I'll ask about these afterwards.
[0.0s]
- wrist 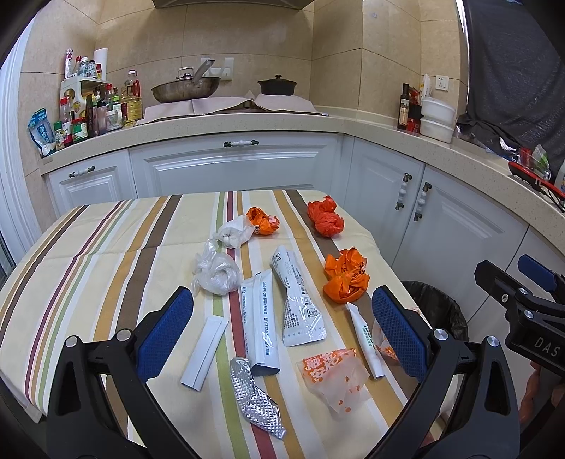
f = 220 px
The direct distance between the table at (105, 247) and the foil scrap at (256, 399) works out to thirty-six centimetres.
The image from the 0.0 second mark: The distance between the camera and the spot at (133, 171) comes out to fifty-nine centimetres.
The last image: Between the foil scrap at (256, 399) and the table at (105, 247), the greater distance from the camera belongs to the table.
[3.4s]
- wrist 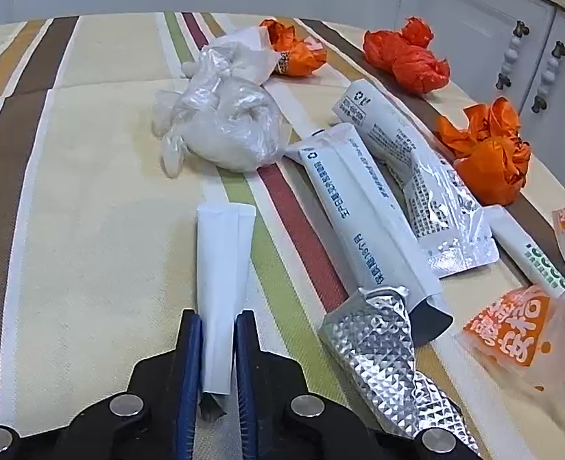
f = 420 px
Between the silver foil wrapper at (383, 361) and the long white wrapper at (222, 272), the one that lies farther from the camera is the long white wrapper.
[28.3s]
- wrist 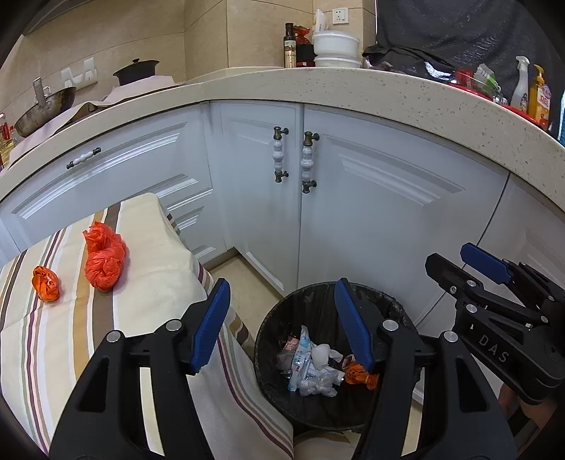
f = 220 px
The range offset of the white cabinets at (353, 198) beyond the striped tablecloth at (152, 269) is sixteen centimetres.
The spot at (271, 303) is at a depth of eighty-three centimetres.
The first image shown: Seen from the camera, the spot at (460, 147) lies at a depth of seventy-three centimetres.
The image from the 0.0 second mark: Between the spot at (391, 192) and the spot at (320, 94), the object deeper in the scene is the spot at (320, 94).
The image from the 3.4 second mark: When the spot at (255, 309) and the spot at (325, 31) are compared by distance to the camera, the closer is the spot at (255, 309).
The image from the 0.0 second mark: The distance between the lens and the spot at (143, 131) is fifty-three centimetres.
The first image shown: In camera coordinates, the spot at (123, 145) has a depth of fifty-two centimetres.
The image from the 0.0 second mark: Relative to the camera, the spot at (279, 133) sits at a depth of seventy-one centimetres.
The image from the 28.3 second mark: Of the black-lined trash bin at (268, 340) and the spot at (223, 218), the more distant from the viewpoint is the spot at (223, 218).
